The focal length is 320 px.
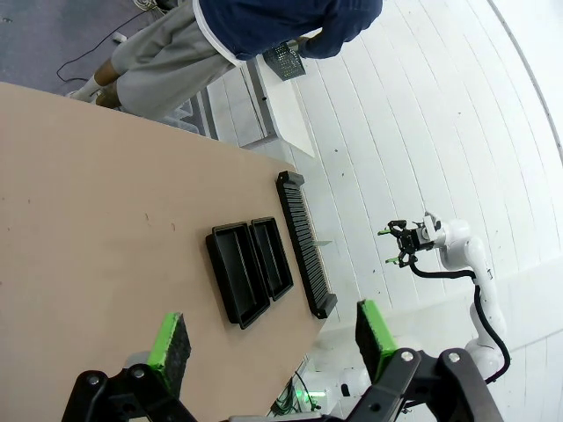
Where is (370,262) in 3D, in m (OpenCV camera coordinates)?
(0.600, 0.313, 2.023)

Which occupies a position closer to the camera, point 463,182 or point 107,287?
point 107,287

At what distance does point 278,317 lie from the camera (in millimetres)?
744

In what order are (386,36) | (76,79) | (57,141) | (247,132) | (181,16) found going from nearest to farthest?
(57,141) → (181,16) → (76,79) → (386,36) → (247,132)

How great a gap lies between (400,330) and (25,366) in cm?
214.6

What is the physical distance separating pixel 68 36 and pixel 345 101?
177.9cm

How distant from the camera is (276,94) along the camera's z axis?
1346mm

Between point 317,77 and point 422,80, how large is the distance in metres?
0.74

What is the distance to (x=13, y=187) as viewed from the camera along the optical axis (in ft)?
0.81

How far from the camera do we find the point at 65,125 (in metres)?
0.33

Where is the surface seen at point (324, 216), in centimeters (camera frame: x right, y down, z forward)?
(30.0, 1.2, 212.9)

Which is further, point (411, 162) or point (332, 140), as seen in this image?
point (332, 140)

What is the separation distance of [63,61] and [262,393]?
1.68 m

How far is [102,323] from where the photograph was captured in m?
0.31

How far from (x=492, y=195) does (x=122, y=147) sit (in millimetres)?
2015

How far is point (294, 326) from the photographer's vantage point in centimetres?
81.4

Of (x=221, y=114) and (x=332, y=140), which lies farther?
(x=221, y=114)

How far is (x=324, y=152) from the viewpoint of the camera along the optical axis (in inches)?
83.17

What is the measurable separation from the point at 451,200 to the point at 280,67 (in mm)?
1298

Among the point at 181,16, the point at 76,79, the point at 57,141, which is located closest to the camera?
the point at 57,141

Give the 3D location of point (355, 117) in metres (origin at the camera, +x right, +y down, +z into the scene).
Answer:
(0.508, -0.649, 2.016)

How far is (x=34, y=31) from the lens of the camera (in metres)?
1.03

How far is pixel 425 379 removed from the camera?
8.4 centimetres
